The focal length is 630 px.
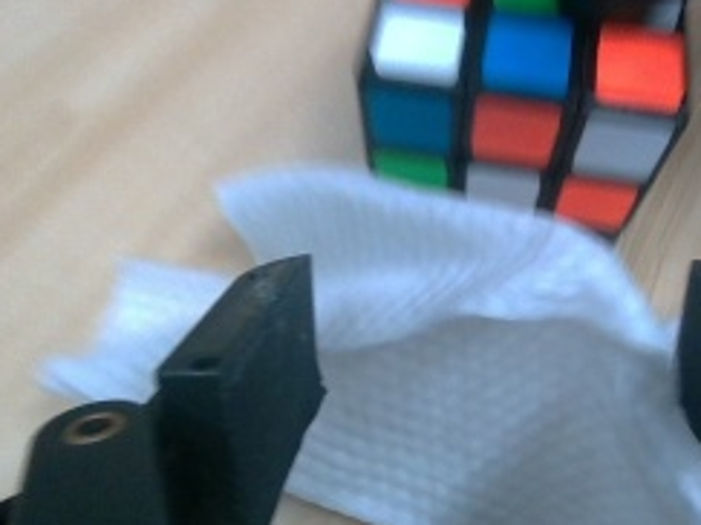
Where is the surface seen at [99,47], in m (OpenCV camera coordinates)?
(-0.070, -0.061, 0.189)

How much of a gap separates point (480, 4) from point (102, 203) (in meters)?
0.106

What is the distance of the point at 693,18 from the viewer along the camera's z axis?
0.578 ft

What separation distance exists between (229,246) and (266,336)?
8.0 centimetres

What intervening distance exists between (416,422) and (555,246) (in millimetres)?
43

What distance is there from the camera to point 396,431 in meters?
0.113

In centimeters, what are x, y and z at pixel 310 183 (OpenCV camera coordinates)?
(-0.7, -1.4, 11.2)

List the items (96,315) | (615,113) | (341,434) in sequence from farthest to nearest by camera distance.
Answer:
(96,315) > (341,434) > (615,113)

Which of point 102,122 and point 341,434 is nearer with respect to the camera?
point 341,434

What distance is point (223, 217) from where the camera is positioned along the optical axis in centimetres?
16.0

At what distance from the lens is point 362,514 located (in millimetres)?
122

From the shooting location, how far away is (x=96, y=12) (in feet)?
0.643

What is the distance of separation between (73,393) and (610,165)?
12.1 cm

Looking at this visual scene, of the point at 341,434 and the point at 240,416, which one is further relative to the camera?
the point at 341,434

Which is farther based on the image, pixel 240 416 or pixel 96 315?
pixel 96 315

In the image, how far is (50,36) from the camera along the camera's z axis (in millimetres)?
193

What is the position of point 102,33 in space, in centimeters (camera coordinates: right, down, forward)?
(-7.0, -6.6, 19.2)

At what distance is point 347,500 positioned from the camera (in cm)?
12.0

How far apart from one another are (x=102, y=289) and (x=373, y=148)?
0.083 metres

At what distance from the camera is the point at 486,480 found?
0.107 m

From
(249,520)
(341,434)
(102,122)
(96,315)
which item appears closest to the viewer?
(249,520)

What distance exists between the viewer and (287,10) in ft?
0.623
